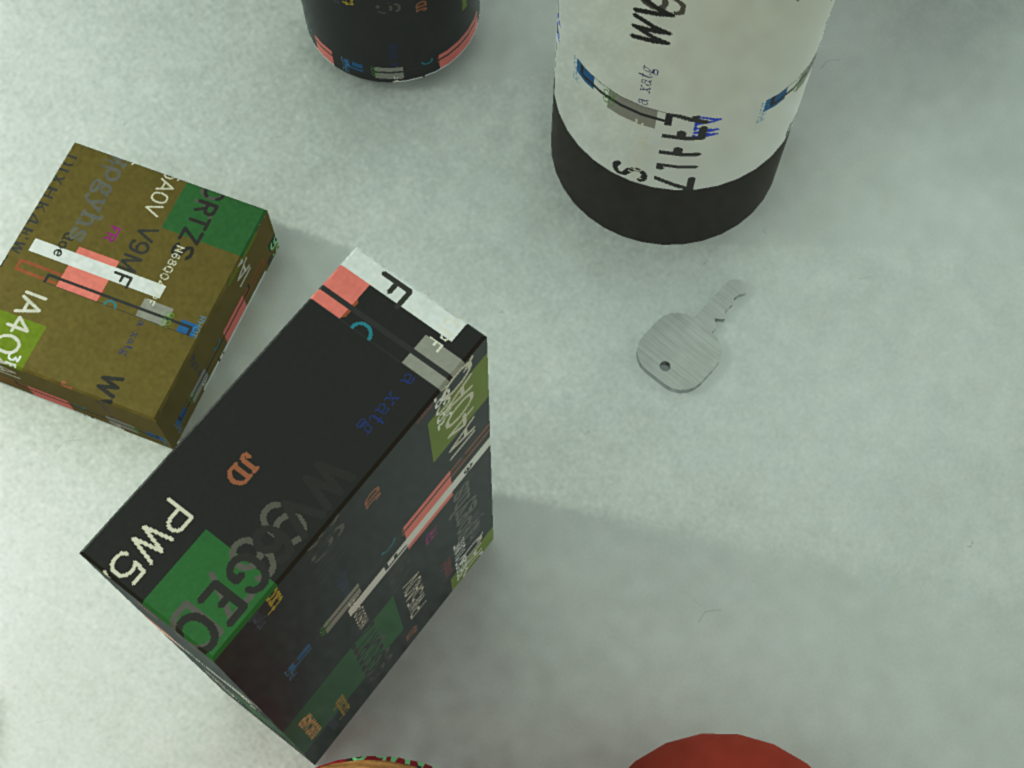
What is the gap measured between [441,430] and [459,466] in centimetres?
3.8

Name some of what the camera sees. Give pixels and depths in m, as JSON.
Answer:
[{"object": "box", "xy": [318, 505], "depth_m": 0.301}]

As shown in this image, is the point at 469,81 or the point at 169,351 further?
the point at 469,81

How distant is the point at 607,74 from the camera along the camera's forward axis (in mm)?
435

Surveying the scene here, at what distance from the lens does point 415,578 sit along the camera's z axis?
0.404m

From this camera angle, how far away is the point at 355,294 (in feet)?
1.054

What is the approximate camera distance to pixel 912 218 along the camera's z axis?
0.520 metres

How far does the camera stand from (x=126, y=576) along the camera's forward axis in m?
0.295

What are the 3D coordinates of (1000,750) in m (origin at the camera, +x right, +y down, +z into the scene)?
(0.158, 0.118, 0.444)

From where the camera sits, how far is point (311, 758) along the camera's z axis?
0.430 metres

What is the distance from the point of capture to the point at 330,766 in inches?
12.88

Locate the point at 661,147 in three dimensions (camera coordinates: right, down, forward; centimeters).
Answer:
(4.9, -7.8, 45.5)

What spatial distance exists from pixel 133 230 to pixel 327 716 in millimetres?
186

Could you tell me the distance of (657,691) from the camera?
1.479ft

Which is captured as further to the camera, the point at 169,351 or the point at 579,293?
the point at 579,293

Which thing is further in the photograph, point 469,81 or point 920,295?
point 469,81

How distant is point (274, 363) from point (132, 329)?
0.173m

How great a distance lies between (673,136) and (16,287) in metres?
0.230
